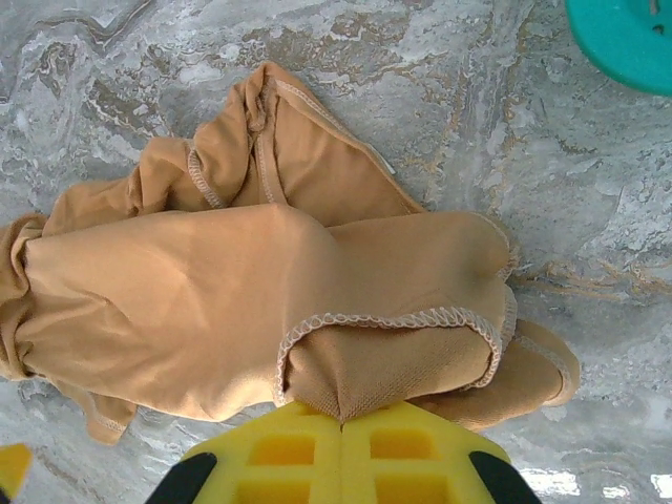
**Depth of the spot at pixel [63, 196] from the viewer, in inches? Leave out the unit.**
12.6

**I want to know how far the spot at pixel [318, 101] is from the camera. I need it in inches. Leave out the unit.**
10.1

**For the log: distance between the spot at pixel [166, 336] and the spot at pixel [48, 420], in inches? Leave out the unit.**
8.8

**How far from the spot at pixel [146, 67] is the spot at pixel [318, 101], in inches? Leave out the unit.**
6.4

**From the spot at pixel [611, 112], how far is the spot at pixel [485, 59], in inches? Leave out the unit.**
2.7

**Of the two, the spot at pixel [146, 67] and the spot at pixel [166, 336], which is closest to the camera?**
spot at pixel [166, 336]

